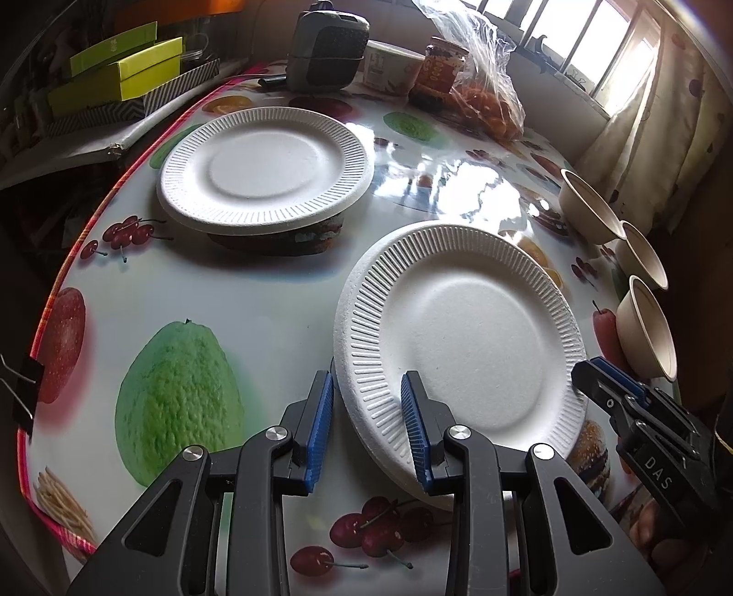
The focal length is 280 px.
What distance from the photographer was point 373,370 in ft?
0.42

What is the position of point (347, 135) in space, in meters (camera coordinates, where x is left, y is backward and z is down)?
(0.017, -0.222, -0.158)

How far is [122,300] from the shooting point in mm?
123

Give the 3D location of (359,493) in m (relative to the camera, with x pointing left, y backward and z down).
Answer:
(0.003, -0.110, 0.085)

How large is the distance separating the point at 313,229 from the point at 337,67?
0.996ft

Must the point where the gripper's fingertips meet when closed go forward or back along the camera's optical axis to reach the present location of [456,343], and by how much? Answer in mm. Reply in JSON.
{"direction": "forward", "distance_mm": 23}

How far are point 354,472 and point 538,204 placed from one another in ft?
1.18

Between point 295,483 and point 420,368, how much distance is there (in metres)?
0.09

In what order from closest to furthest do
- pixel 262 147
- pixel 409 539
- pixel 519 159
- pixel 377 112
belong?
1. pixel 409 539
2. pixel 262 147
3. pixel 377 112
4. pixel 519 159

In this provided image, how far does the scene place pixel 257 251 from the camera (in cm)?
16.2

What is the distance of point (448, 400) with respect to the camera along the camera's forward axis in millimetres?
137

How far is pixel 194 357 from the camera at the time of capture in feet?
0.40

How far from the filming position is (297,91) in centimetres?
30.0

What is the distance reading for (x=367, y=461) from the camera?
0.391 ft

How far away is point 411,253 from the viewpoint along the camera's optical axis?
16.3 centimetres

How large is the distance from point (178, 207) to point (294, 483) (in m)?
0.18

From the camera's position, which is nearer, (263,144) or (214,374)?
(214,374)

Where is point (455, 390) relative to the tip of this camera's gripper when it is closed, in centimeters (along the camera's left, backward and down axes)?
(-4.8, -1.0, 0.8)

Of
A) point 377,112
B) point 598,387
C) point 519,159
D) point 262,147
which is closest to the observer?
point 598,387

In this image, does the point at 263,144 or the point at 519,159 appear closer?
the point at 263,144

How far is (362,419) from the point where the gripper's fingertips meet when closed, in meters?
0.02

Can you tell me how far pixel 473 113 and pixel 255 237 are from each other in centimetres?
44.2

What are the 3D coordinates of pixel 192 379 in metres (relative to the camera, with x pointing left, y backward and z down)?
(0.085, -0.117, 0.035)

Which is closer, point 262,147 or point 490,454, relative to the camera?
point 490,454

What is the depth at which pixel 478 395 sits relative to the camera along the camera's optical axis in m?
0.14

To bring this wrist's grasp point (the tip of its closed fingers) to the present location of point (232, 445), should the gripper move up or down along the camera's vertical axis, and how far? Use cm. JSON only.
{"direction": "down", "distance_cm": 2.7}

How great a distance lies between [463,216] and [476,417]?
170 millimetres
